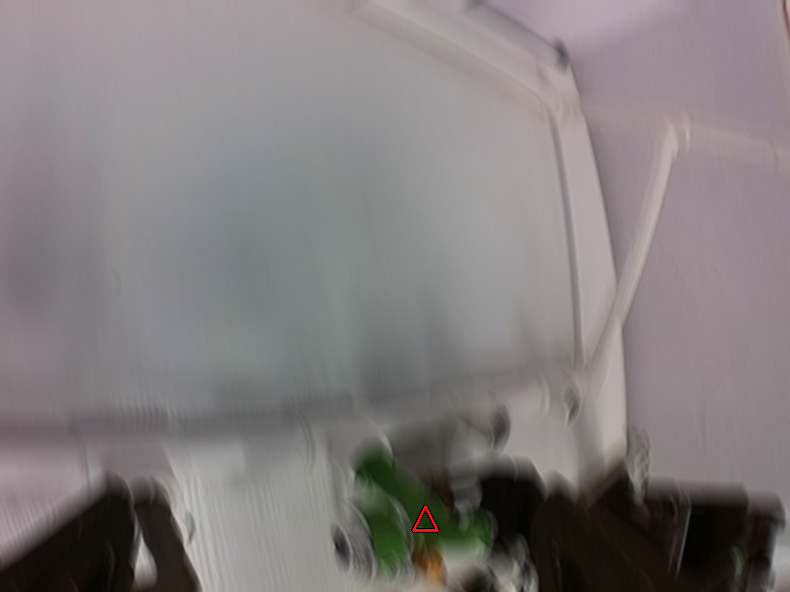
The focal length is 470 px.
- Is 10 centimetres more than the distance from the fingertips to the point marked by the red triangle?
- Nope
